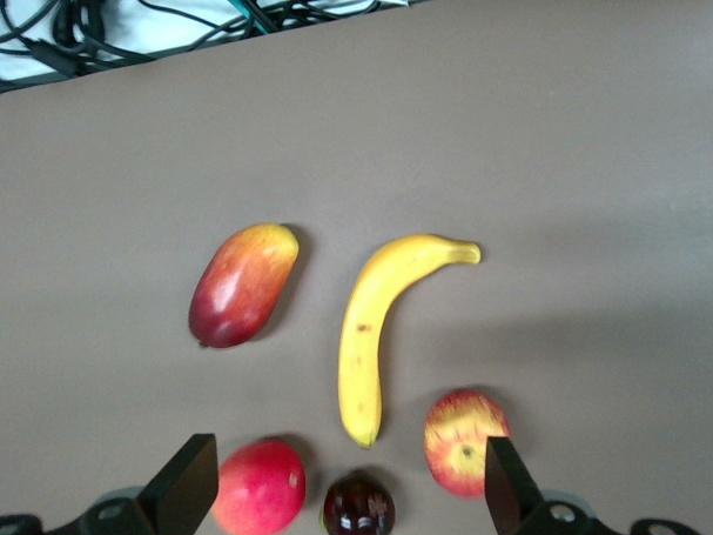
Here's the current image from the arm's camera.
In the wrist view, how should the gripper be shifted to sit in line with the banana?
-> 1 cm right and 1 cm up
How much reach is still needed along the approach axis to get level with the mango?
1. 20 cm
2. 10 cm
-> 1
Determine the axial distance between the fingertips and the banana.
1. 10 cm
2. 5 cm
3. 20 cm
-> 3
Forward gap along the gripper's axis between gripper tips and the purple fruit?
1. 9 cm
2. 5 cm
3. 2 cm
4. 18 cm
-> 4
